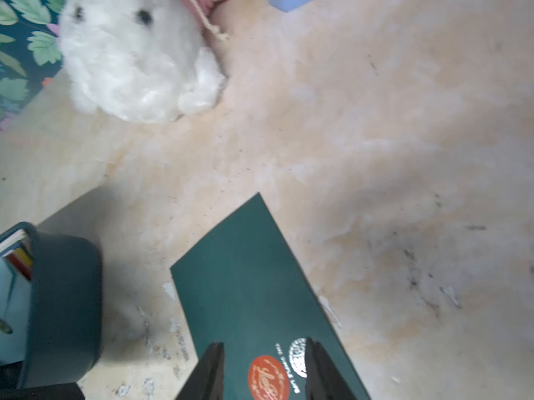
Tell me how to nudge the arm so it's aiming right at the white plush.
[1] left 9 centimetres, down 10 centimetres [2] right 9 centimetres, down 10 centimetres [3] right 9 centimetres, up 10 centimetres [4] left 9 centimetres, up 10 centimetres
Answer:
4
Give the along-axis distance from the fingertip plane to the green envelope.
[1] 4 centimetres [2] 7 centimetres
Answer:
2
In the direction the fingers point, how far is the white plush ahead of the jaws?
[1] 8 centimetres [2] 4 centimetres [3] 16 centimetres [4] 34 centimetres
Answer:
3
